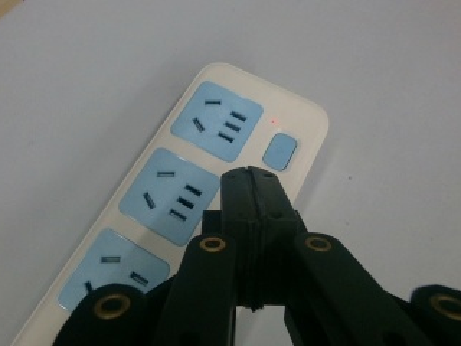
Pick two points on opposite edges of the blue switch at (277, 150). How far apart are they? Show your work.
Physical size ≈ 1.1 cm
Edge pixels: (268, 146), (290, 157)
Apparent size = √((290 - 268)² + (157 - 146)²) = 25 px
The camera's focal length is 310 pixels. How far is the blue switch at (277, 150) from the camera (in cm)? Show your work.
Distance = focal length · physical size / apparent size = 310 · 1.1 / 25 = 13.6 cm
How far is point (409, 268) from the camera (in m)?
0.153
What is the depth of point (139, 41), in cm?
20.2
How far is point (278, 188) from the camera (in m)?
0.092
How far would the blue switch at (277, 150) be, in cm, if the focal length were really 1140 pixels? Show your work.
Distance = focal length · physical size / apparent size = 1140 · 1.1 / 25 = 50.2 cm
